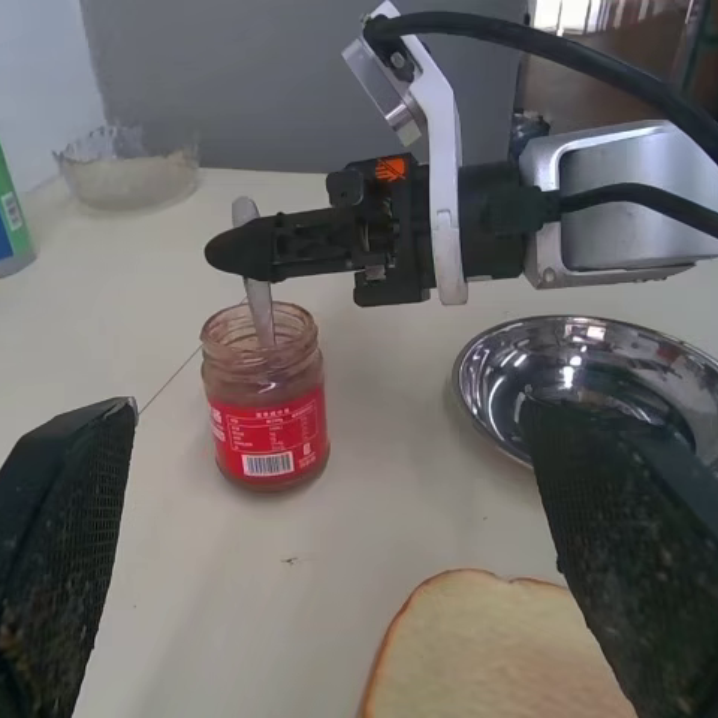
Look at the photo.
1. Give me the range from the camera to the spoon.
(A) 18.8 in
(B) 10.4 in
(B)
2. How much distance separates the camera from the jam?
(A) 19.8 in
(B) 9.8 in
(B)
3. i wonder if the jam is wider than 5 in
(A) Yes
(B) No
(B)
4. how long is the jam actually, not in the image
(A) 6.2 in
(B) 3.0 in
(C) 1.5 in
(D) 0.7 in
(B)
